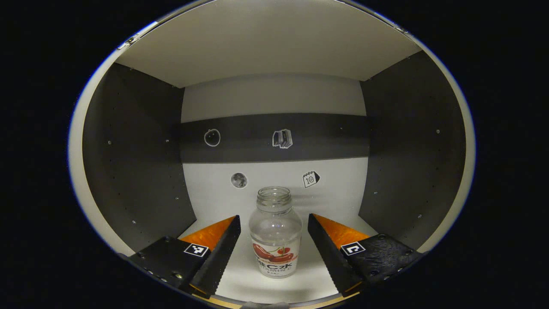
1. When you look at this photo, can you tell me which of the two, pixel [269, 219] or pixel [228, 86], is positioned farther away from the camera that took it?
pixel [228, 86]
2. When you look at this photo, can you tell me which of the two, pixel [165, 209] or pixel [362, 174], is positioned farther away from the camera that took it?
pixel [362, 174]
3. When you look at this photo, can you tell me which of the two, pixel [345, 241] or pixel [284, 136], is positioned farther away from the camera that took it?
pixel [284, 136]
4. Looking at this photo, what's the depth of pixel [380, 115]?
224 millimeters
